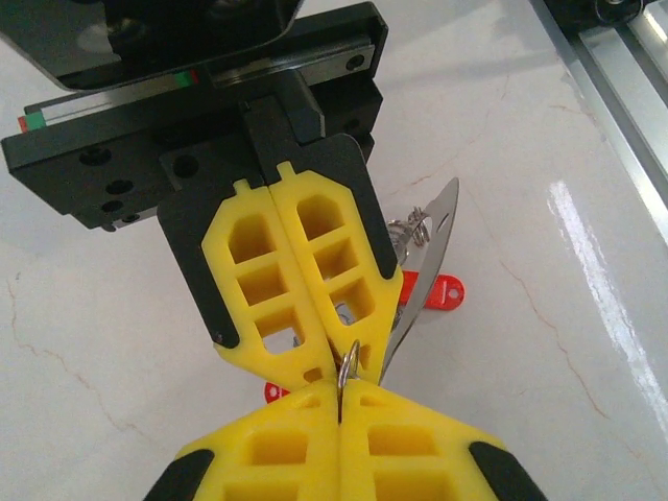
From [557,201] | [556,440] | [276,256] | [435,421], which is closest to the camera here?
[435,421]

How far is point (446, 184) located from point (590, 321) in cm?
11.9

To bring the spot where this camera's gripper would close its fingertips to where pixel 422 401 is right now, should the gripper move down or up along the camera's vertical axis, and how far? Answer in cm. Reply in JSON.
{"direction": "down", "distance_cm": 5.1}

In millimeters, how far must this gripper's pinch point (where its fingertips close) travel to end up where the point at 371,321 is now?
22

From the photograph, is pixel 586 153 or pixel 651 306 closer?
pixel 651 306

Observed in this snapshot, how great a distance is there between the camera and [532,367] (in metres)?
0.223

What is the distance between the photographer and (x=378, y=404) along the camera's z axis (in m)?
0.079

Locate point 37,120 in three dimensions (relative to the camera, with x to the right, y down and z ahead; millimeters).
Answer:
(-71, -31, 97)

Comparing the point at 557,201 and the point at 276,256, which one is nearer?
the point at 276,256

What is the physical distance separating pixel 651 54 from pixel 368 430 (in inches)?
12.89

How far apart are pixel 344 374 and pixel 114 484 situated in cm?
25.1

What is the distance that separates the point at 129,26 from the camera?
0.065m

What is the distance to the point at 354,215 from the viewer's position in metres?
0.105

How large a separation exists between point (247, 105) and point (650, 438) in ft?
0.777

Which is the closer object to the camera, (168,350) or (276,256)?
(276,256)

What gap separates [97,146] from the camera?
0.309 ft

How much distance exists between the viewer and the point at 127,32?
0.066m

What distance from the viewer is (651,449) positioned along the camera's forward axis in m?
0.196

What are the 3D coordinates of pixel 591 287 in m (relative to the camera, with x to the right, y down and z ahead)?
(0.145, 0.021, 0.229)

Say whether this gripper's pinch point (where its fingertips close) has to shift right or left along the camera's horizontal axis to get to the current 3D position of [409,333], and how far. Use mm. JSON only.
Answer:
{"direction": "right", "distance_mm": 44}

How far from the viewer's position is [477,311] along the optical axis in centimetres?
24.1

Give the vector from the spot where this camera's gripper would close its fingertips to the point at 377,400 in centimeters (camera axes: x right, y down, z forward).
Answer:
(0.7, -0.5, -1.3)

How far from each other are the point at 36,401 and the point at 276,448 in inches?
12.87

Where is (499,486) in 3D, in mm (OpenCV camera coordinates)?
(22, 31, 54)

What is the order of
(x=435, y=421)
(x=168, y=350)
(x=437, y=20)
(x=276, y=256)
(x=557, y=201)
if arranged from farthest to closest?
(x=437, y=20)
(x=168, y=350)
(x=557, y=201)
(x=276, y=256)
(x=435, y=421)

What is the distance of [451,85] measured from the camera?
0.305 meters

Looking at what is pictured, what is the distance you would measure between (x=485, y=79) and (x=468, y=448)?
0.971 feet
